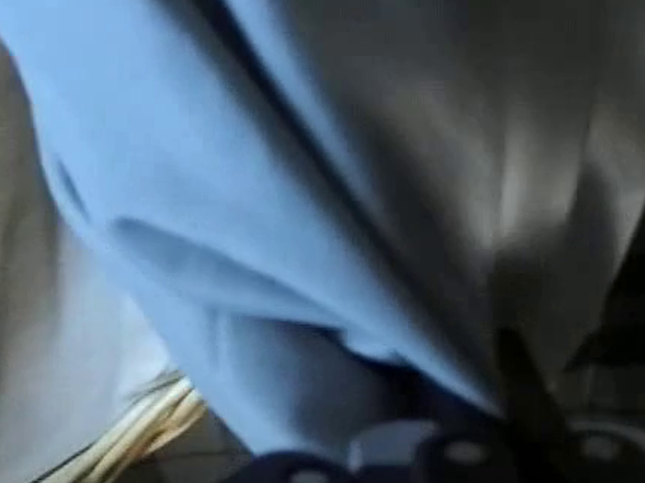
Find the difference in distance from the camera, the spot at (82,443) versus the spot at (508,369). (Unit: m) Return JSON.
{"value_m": 0.337}

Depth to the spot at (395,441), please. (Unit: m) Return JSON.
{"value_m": 0.140}

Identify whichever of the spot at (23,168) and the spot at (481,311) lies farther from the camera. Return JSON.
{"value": "spot at (23,168)"}

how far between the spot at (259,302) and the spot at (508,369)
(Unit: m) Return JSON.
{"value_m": 0.036}

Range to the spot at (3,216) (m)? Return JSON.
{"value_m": 0.596}

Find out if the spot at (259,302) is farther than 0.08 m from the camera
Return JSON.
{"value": true}

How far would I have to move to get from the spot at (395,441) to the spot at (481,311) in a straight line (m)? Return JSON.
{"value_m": 0.025}

